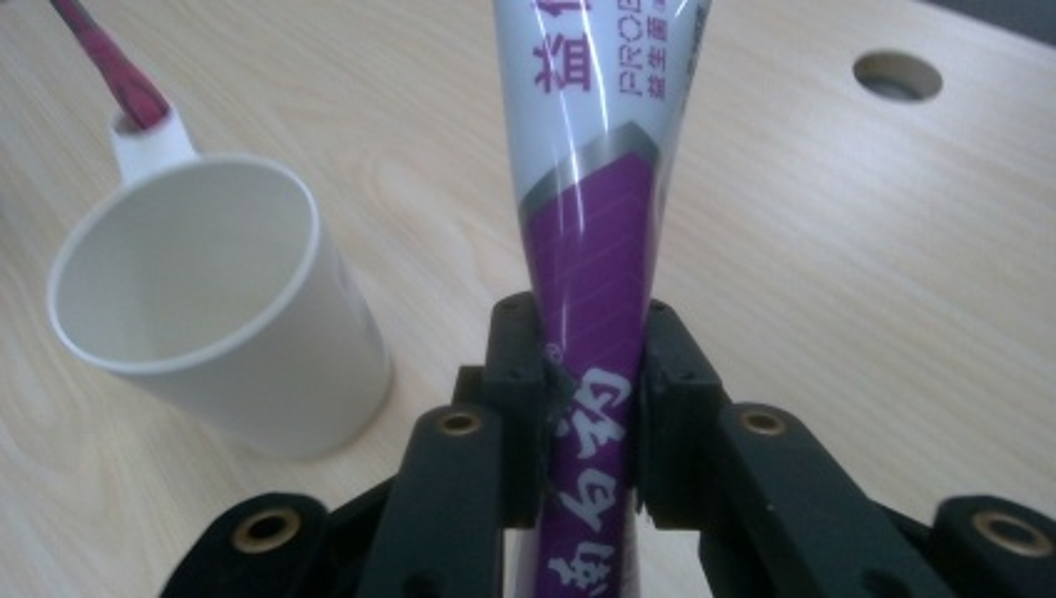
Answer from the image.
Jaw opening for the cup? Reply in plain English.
Approximately 3.0in.

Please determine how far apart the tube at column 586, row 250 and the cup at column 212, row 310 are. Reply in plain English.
The distance is about 7.4in.

